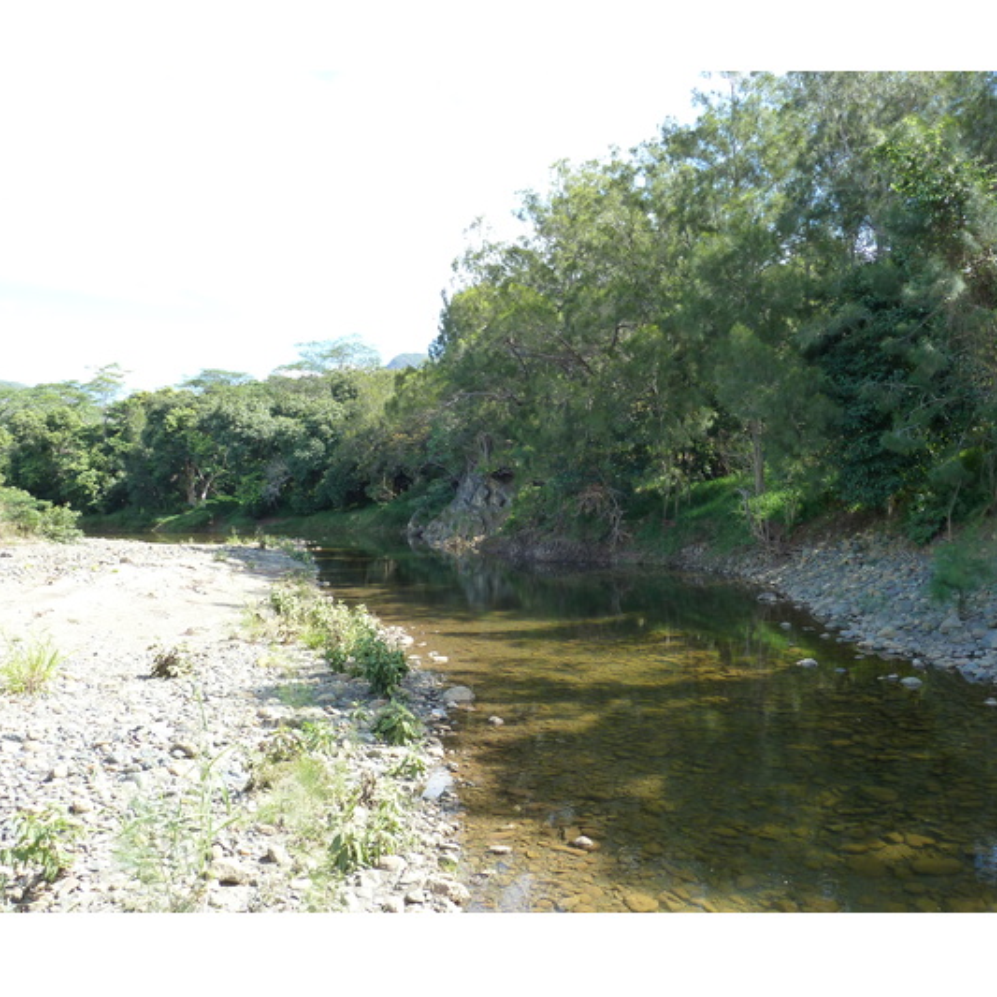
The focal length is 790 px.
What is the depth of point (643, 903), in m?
4.320
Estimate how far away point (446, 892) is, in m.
4.344
